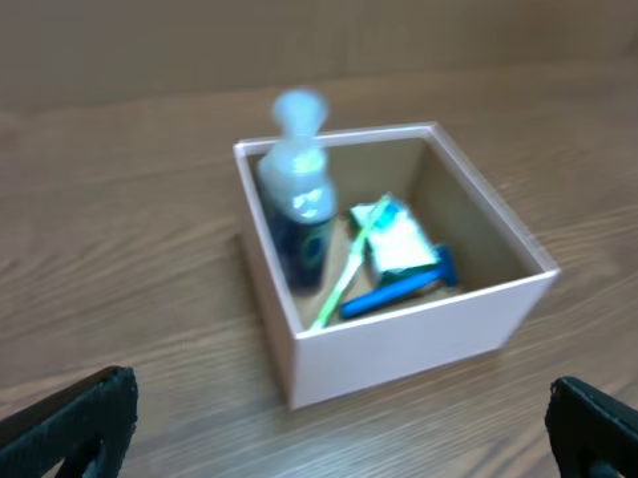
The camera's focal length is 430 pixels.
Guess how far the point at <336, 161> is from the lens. 394 millimetres
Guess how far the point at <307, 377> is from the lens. 274 millimetres
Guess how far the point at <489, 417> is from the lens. 317 millimetres
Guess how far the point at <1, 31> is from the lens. 470 millimetres
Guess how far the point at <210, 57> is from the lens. 571 millimetres
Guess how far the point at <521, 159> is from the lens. 554 millimetres
